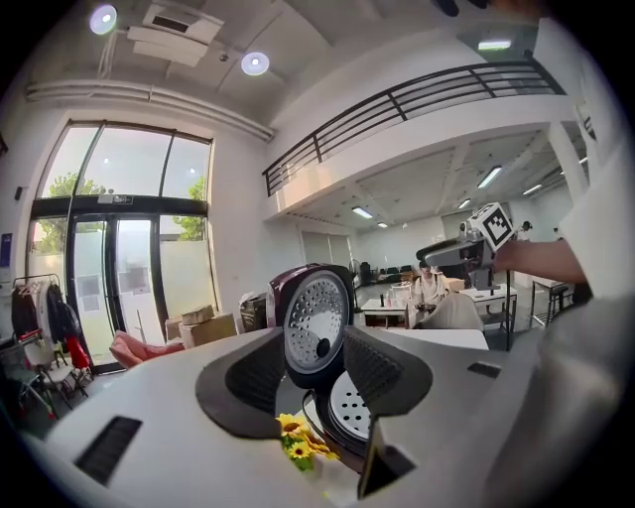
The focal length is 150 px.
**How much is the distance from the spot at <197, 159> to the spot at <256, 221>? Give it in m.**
1.993 m

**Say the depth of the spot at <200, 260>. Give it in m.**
2.415 m

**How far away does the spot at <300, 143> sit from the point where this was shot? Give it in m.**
2.634 m

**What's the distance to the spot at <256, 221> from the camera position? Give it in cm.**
318.7 cm

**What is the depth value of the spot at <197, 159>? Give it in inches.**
97.5 in

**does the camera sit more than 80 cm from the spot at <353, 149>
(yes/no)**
yes

